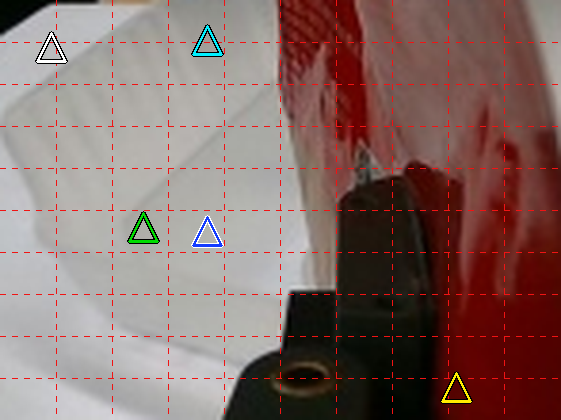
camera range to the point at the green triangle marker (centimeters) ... 29.2
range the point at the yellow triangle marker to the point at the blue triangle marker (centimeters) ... 24.8
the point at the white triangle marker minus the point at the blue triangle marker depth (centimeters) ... 31.6
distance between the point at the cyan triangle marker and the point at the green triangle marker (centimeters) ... 12.3
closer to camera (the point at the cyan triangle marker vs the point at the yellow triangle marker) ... point at the yellow triangle marker
